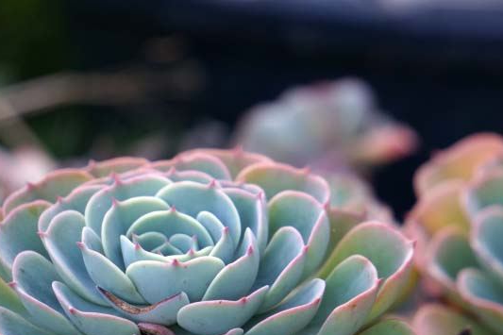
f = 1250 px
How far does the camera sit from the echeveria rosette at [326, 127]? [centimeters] About 57.5 centimeters.
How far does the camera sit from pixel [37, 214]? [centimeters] About 34.6 centimeters.
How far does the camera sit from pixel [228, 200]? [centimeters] About 34.2 centimeters.
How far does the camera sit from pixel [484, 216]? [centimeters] About 40.8 centimeters.
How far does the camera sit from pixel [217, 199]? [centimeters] About 34.4 centimeters.
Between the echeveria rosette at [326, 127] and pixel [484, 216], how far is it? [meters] Best guess: 0.177 meters.
